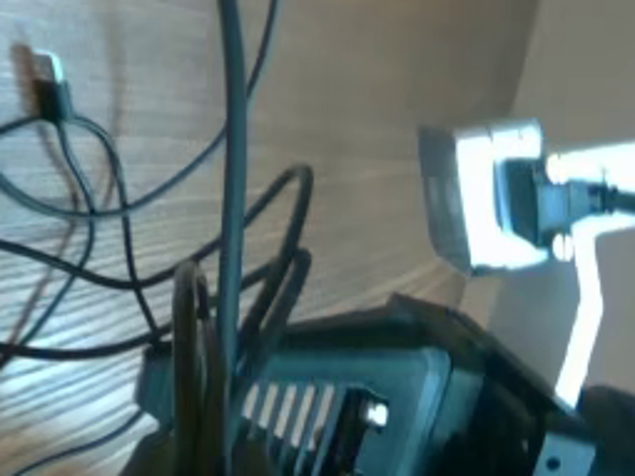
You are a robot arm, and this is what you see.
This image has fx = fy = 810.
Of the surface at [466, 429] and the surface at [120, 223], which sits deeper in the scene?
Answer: surface at [120, 223]
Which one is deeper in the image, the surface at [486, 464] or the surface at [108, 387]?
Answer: surface at [108, 387]
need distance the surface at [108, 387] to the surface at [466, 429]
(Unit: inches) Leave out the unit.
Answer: 9.7
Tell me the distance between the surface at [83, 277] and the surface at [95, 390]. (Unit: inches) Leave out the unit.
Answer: 2.7
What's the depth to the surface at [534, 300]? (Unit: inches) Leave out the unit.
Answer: 8.7
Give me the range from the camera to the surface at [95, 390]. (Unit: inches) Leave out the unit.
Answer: 15.8
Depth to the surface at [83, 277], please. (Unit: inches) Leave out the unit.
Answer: 14.5
